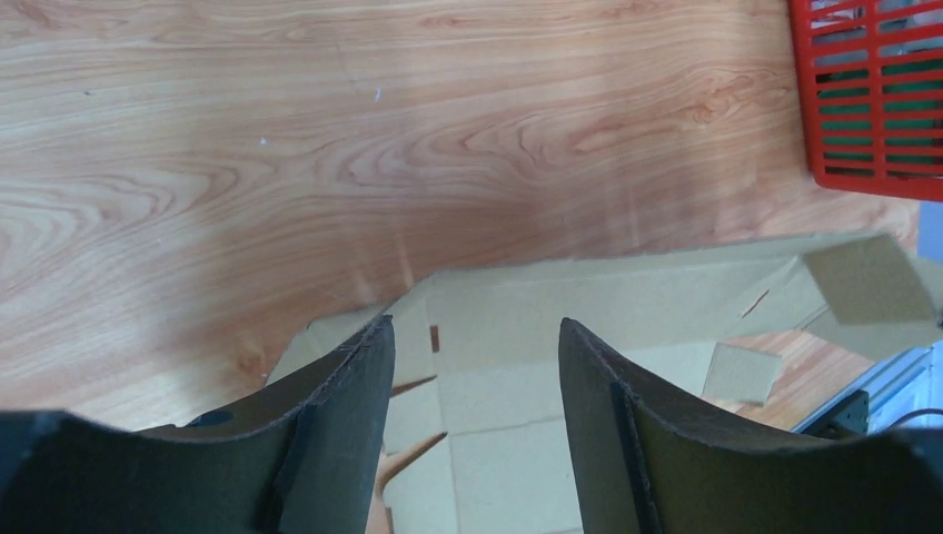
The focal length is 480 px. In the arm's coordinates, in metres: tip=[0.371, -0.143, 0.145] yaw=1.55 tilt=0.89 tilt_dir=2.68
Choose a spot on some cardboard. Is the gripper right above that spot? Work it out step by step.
Cardboard: pixel (840, 286)
Going straight down, the gripper lands at: (362, 277)
Gap right in the image ~ 0.218 m
Gap up in the image ~ 0.001 m
Image right, in the arm's axes = (cos(yaw), sin(yaw)) = (cos(1.55), sin(1.55)) = (0.021, 1.000)
Image up, in the arm's axes = (-sin(yaw), cos(yaw)) = (-1.000, 0.021)
Move = gap right * image right + gap up * image up = 0.218 * (0.021, 1.000) + 0.001 * (-1.000, 0.021) = (0.004, 0.218) m
New position = tip + move = (0.371, -0.143) + (0.004, 0.218) = (0.375, 0.075) m
Length of the move = sqrt(0.004**2 + 0.218**2) = 0.218 m
Lined up (within 0.02 m)? 0.218 >= 0.02, so no
